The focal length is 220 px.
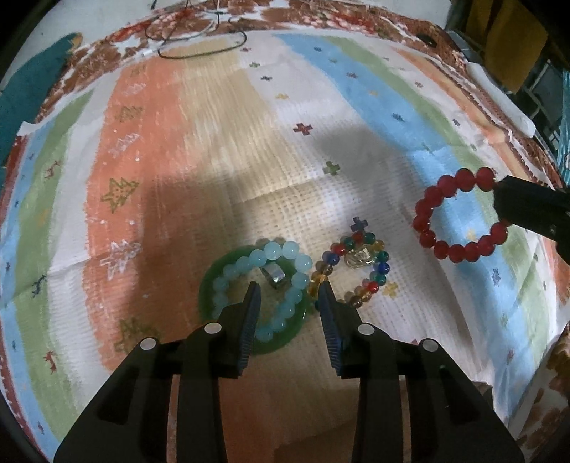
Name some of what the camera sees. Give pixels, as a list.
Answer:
- light blue bead bracelet (249, 262)
- multicoloured bead bracelet (374, 276)
- green bangle (208, 285)
- small silver ring (274, 276)

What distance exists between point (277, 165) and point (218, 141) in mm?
64

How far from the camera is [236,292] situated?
0.459ft

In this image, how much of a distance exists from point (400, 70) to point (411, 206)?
15.02 inches

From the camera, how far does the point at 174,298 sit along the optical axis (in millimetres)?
131

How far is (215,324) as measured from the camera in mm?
78

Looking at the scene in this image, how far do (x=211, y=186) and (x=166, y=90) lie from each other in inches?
7.43

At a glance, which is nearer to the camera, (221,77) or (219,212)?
(219,212)

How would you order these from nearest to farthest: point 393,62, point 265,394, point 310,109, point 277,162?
point 265,394
point 277,162
point 310,109
point 393,62

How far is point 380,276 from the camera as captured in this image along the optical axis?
6.09 inches

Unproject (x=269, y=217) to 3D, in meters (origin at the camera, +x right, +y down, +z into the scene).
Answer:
(-0.015, -0.013, 0.163)

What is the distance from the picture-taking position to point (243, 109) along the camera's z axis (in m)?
0.206

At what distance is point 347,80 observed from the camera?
0.257 meters

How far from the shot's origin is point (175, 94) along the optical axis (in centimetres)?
21.0

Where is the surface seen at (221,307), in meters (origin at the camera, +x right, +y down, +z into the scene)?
(-0.045, 0.047, 0.134)

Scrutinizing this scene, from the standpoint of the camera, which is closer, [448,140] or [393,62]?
[448,140]

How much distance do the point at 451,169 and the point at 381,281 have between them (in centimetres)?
18.9

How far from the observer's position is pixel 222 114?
0.660 feet
